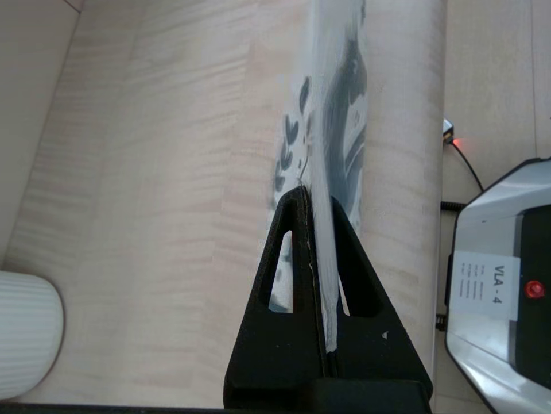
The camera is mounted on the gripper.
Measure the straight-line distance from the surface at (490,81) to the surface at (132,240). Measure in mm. 959
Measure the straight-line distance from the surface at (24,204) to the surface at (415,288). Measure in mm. 343
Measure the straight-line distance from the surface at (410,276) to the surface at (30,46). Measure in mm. 391
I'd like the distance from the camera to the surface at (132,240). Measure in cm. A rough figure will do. 28
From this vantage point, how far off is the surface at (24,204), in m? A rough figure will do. 0.35
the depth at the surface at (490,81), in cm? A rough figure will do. 92
